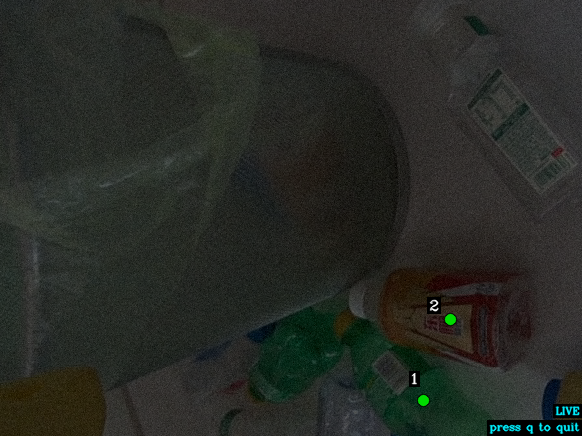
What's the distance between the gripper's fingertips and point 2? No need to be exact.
about 247mm

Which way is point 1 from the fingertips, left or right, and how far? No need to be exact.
67mm to the right

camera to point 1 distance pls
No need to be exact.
about 357mm

